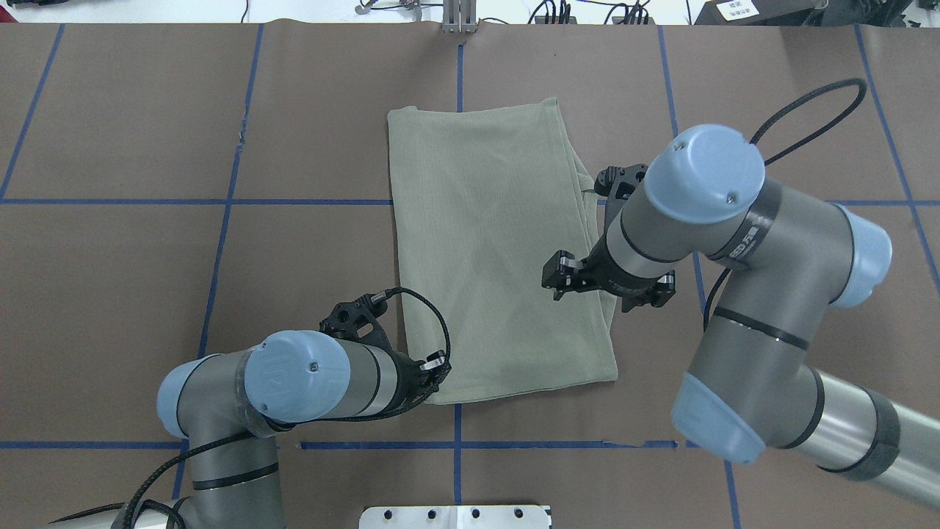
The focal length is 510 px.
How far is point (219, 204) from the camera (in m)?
0.893
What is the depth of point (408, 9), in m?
1.195
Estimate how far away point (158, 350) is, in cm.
80.0
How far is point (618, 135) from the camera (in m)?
0.947
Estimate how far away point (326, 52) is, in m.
1.018
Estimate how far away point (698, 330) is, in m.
0.823
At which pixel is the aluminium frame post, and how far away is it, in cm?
(459, 16), 99.1 cm
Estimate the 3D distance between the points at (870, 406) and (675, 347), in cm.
40.2
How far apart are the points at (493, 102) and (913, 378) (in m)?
0.826
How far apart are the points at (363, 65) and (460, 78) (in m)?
0.191
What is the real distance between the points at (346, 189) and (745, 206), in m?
0.673
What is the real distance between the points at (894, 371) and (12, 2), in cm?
190.4
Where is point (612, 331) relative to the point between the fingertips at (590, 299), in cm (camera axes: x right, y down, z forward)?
6.7, 6.1, 13.7
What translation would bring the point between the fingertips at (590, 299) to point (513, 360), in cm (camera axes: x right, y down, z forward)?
-9.4, 10.0, 10.2
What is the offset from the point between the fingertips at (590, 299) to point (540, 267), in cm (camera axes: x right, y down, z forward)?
-4.5, -4.1, 17.1
